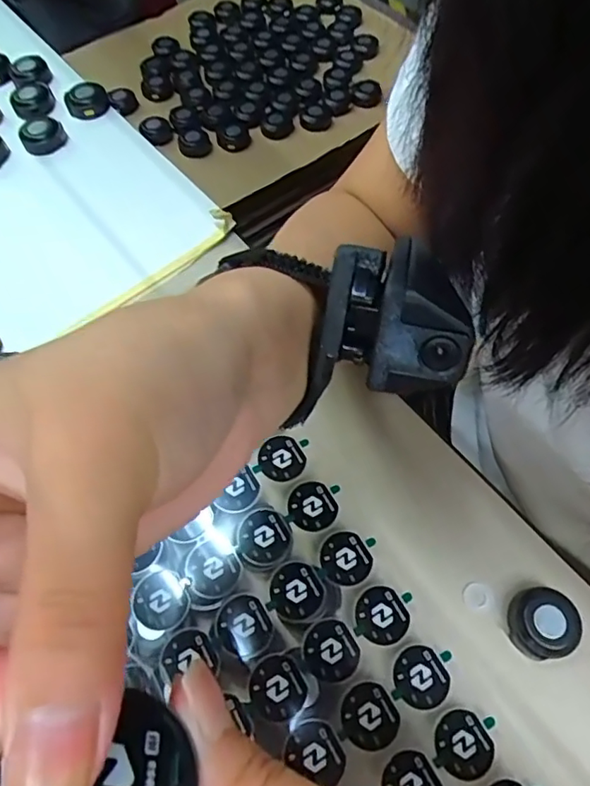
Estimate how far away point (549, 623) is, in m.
0.242
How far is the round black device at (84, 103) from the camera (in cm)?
41.0
